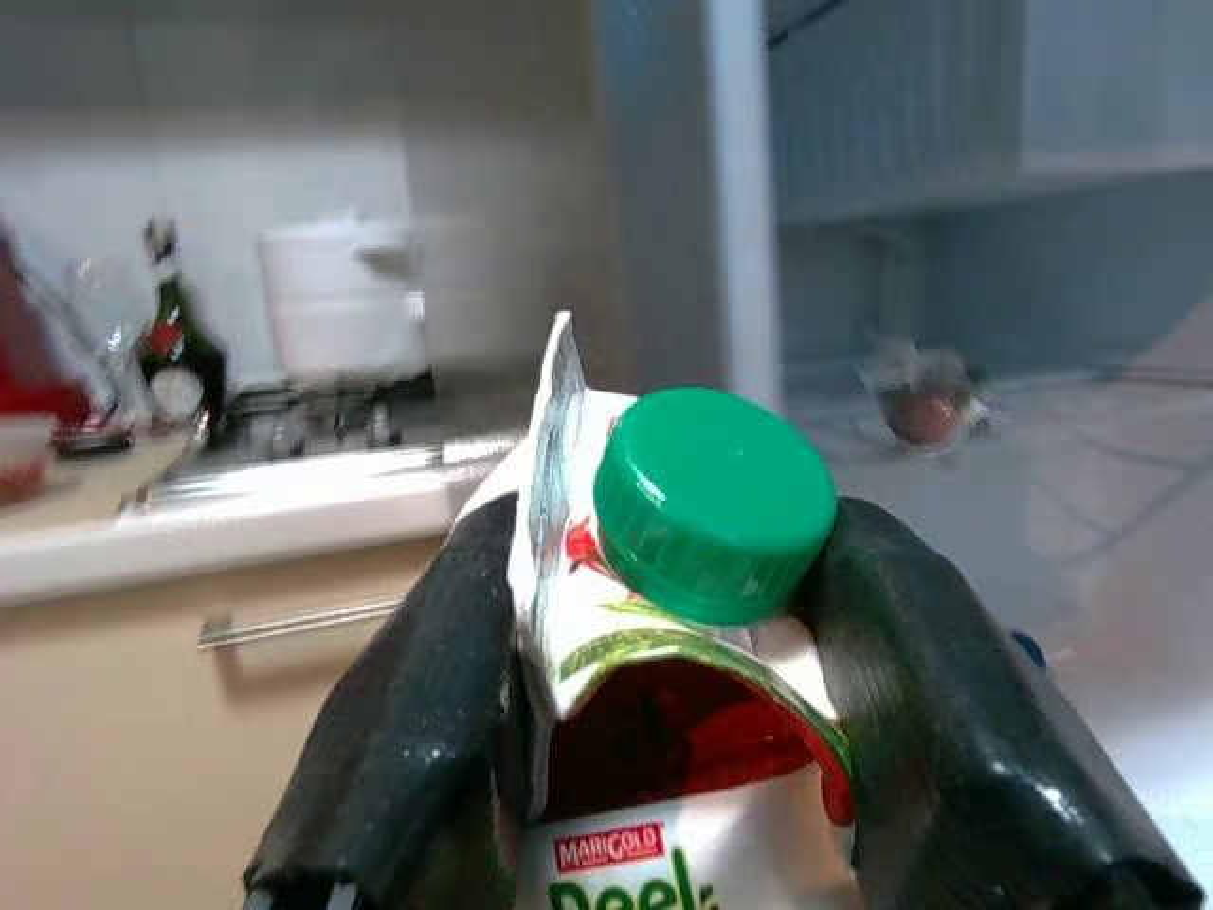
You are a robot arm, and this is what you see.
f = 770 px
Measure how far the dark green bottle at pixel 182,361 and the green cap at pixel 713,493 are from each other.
~39.1 in

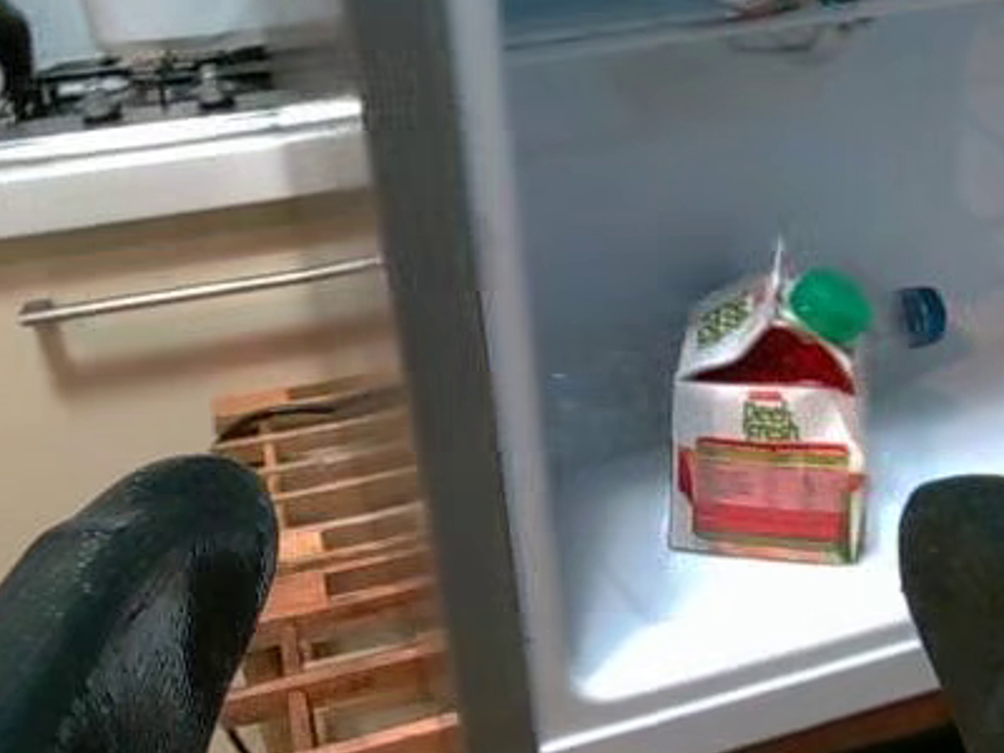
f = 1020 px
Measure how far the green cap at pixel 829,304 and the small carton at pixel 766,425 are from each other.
~1.9 in

